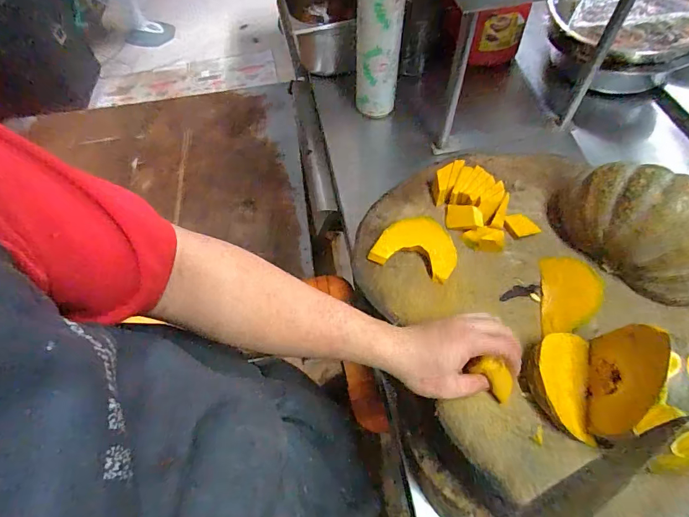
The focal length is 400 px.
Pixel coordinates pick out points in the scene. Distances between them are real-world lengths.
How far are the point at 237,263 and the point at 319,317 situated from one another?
0.090m

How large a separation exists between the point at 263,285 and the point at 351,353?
0.111m

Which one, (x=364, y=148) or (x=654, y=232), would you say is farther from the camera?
(x=364, y=148)

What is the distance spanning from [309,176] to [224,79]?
2.030 metres

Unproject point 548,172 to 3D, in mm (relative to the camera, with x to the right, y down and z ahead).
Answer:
(322, -136, 631)

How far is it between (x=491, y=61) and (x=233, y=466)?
1186 millimetres

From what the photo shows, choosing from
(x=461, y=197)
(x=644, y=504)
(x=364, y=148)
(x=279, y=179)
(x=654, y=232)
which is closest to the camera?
(x=644, y=504)

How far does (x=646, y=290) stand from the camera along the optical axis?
48.0 centimetres

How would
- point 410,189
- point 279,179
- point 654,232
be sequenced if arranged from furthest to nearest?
point 279,179, point 410,189, point 654,232

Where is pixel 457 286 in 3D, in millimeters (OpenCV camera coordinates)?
(144, 35, 507)

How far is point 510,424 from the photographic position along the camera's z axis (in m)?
0.414

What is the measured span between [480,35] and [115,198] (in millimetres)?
986

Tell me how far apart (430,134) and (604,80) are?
16.99 inches

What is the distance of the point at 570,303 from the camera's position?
0.464 m

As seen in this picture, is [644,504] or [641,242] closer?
[644,504]

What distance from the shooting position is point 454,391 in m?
0.395

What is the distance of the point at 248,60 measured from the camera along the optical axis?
2.541 meters

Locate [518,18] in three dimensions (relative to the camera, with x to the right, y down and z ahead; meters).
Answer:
(0.407, -0.561, 0.933)

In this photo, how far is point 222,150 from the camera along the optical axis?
202.8 cm

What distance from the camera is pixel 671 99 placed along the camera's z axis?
3.299 feet

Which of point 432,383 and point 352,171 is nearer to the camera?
point 432,383

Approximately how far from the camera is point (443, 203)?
0.566 m

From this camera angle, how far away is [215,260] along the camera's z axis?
0.347 meters
